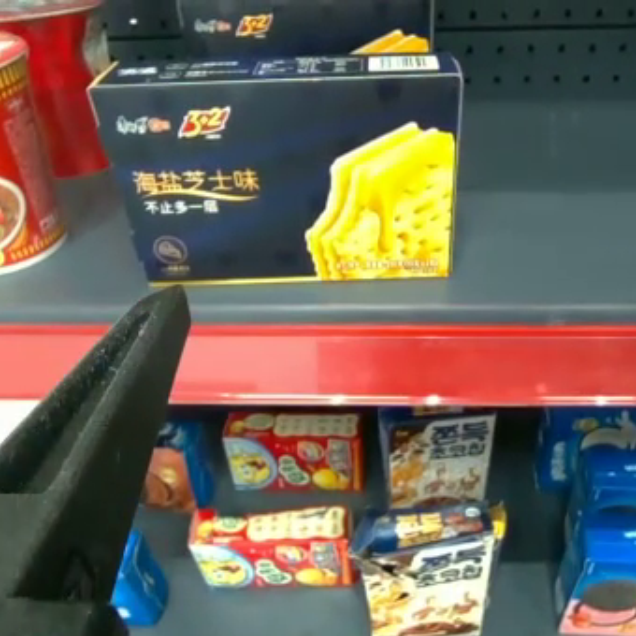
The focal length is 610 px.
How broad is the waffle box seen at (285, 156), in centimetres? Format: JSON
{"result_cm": 10.5}
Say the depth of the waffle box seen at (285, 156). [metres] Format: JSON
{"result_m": 0.274}
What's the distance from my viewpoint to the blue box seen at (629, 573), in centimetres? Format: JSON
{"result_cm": 50.2}
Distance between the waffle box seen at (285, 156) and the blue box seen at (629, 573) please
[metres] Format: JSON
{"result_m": 0.435}
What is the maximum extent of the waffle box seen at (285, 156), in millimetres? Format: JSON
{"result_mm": 157}
